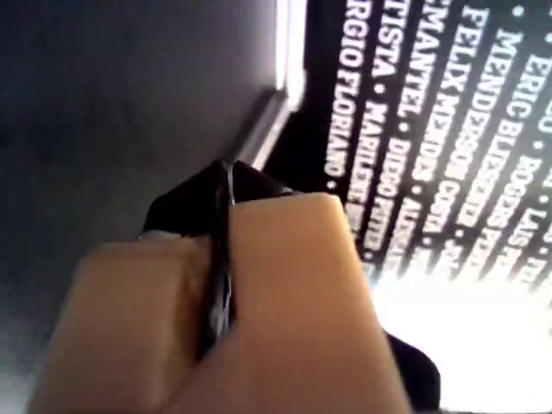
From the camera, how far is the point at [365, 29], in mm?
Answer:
538
